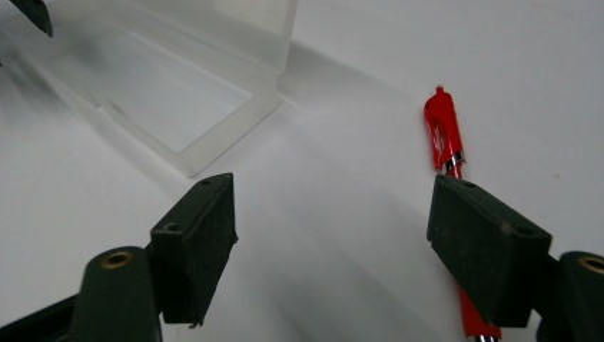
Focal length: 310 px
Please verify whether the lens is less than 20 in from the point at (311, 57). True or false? true
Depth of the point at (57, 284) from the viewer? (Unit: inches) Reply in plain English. Depth: 5.1 in.
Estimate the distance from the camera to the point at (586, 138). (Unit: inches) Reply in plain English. Depth: 6.5 in.
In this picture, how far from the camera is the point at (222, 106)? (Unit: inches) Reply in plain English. The point at (222, 106) sits about 7.5 in away.
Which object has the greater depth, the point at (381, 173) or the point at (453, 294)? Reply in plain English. The point at (381, 173) is further away.
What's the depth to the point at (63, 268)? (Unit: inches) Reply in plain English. About 5.2 in.
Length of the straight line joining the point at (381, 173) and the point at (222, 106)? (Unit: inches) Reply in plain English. Approximately 4.1 in.
